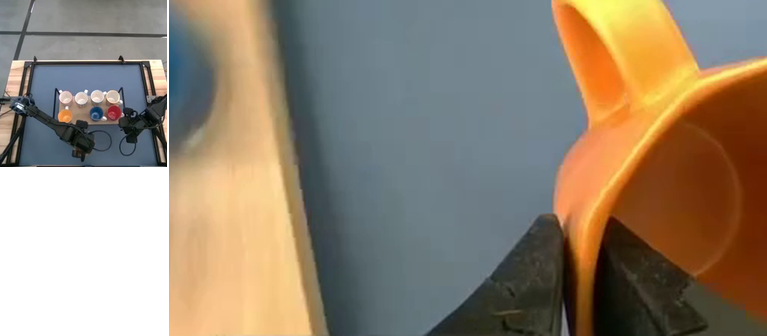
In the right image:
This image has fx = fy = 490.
The depth of the spot at pixel (690,304) is sixty-three millimetres.
The camera is separated from the spot at pixel (508,48) by two hundred sixteen millimetres.
The camera is separated from the spot at pixel (242,0) by one hundred ninety-one millimetres.
The spot at pixel (505,81) has a depth from the camera of two hundred seventeen millimetres.
Along the camera's viewing axis, the spot at pixel (223,256) is one hundred ninety-eight millimetres out.
